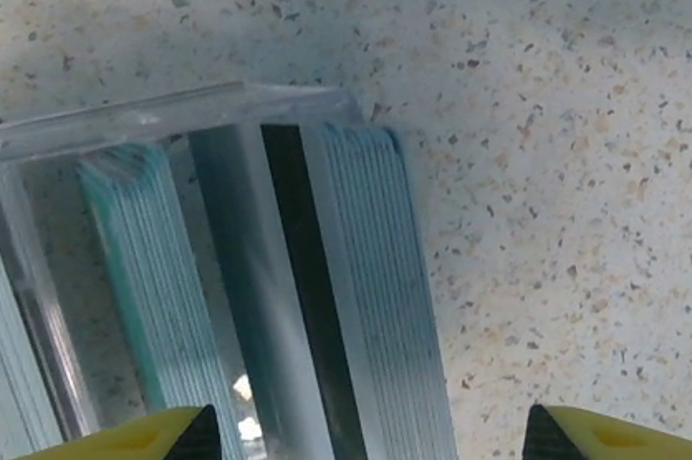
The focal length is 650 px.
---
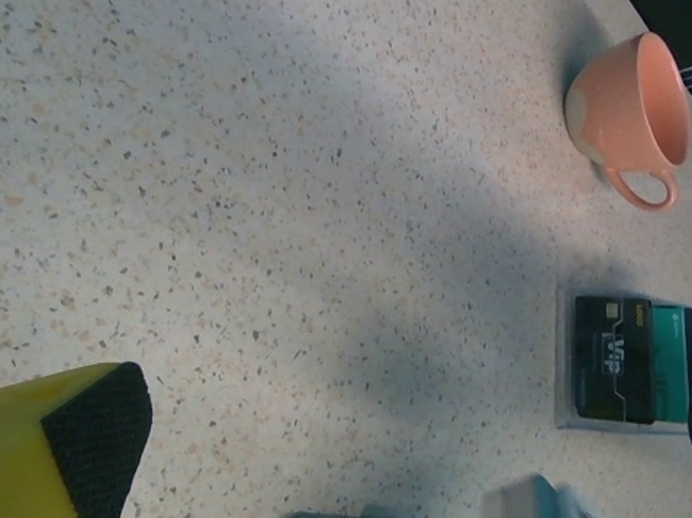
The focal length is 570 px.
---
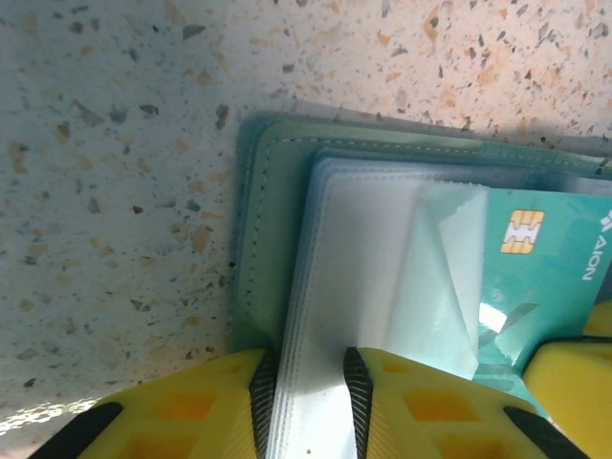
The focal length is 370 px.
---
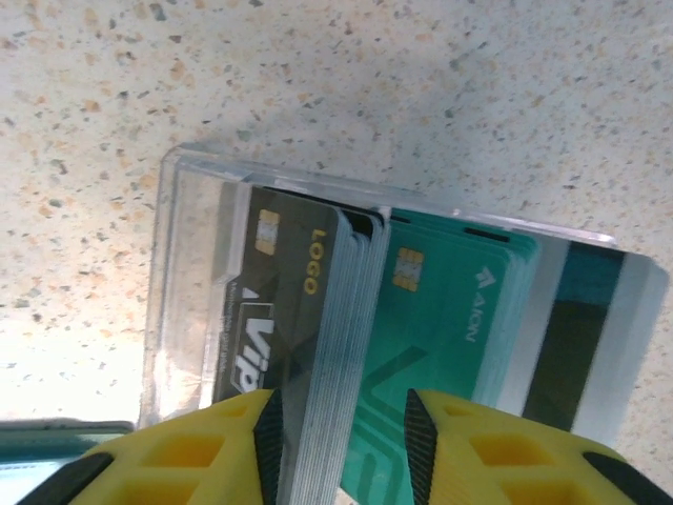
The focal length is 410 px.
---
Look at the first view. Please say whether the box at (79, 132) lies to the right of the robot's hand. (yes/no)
No.
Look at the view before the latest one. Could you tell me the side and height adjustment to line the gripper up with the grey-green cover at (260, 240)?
Move the gripper 1.1 cm to the left and 3.5 cm up.
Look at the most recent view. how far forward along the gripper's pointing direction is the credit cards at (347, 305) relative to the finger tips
0.9 cm more.
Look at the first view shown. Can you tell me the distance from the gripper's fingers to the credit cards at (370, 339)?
Something like 1.5 cm.
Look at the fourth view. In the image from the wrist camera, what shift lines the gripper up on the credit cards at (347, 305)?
Shift it 0.1 cm to the right and 2.2 cm up.
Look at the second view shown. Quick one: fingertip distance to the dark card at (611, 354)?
It's 38.4 cm.
